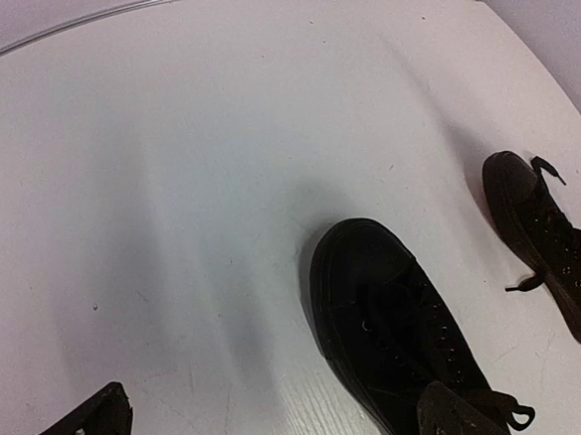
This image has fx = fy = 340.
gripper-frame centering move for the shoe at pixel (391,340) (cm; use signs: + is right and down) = (7.1, 6.0)
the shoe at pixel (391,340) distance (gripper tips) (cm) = 12.8
